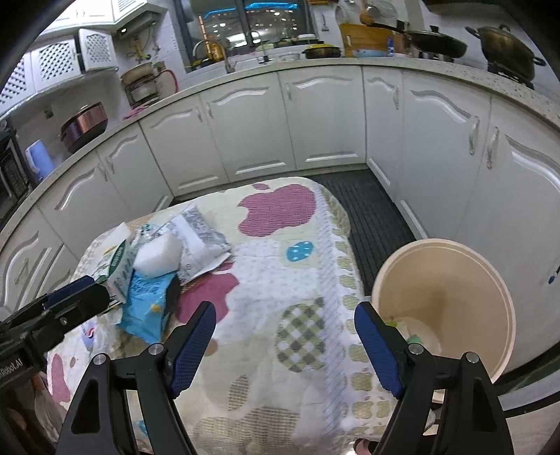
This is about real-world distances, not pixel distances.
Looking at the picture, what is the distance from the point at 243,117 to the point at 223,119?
0.122 metres

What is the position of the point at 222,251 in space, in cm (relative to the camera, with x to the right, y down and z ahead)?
(-7.5, 0.4, 26.6)

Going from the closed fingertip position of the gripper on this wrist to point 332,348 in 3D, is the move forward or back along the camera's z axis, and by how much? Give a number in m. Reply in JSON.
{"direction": "forward", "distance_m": 0.046}

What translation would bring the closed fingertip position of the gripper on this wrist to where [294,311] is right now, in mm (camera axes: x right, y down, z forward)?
(11, 26, 79)

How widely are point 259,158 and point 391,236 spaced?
0.907 meters

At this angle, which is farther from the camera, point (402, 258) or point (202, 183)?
point (202, 183)

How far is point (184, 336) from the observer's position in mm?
80

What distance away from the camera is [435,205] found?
60.2 centimetres

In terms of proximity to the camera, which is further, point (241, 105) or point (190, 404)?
point (241, 105)

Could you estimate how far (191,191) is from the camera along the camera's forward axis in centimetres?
142.7

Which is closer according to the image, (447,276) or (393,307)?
(447,276)

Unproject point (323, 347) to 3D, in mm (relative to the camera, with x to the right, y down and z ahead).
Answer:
(38, 89, 177)

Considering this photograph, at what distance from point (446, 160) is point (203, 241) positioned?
68.4 cm

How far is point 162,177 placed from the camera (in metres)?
1.304

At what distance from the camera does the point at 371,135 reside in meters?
1.061

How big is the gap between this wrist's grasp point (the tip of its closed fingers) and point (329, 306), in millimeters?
89

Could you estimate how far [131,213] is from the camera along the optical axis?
3.258 feet

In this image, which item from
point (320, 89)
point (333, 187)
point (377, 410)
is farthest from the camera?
point (333, 187)

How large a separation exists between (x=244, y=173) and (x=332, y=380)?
137.2 cm

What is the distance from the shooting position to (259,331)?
20.0 centimetres

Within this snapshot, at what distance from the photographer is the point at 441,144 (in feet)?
1.546

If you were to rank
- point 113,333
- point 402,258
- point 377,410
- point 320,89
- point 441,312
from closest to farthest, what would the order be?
point 377,410, point 113,333, point 402,258, point 441,312, point 320,89

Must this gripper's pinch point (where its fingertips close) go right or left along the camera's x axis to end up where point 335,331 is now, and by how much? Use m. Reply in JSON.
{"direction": "right", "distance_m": 0.048}

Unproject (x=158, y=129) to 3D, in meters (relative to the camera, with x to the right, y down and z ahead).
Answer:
(-0.785, -0.755, 1.057)

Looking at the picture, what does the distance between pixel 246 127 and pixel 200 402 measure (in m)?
1.292

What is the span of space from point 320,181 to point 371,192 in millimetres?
334

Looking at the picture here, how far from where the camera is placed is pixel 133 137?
0.965m
